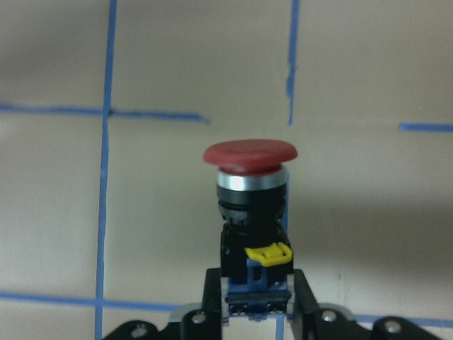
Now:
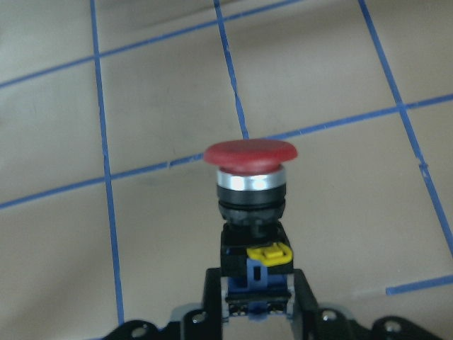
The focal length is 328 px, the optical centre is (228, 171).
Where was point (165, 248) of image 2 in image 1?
[170, 34]
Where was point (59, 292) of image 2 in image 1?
[38, 56]
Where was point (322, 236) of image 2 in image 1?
[350, 59]
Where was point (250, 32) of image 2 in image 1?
out of view
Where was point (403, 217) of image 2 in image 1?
[444, 58]
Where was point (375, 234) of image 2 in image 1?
[407, 70]
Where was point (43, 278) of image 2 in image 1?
[21, 36]
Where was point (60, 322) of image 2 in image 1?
[36, 89]
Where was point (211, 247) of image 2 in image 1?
[224, 43]
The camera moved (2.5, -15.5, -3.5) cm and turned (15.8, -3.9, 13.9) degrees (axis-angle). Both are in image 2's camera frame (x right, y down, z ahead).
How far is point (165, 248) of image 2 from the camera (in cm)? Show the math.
In image 1: (170, 34)
Lens distortion: small
Corrected for the turn = (170, 34) rotated by (-15.8, 3.9, -13.9) degrees = (177, 145)
Shift in y = 145 − 248 = -103 px
Pixels from centre = 145 − 171 = -26 px
Depth = (focal length × move down − pixels from centre × move ahead) / shift = (328 × (-15.5) − (-26) × (-3.5)) / (-103) = (-5084 − 91) / (-103) = -5175 / (-103) = 50.2 cm
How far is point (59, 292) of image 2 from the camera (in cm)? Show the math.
In image 1: (38, 56)
Lens distortion: small
Corrected for the turn = (38, 56) rotated by (-15.8, 3.9, -13.9) degrees = (63, 194)
Shift in y = 194 − 292 = -98 px
Pixels from centre = 194 − 171 = 23 px
Depth = (focal length × move down − pixels from centre × move ahead) / shift = (328 × (-15.5) − 23 × (-3.5)) / (-98) = (-5084 − (-80.5)) / (-98) = -5003.5 / (-98) = 51.1 cm
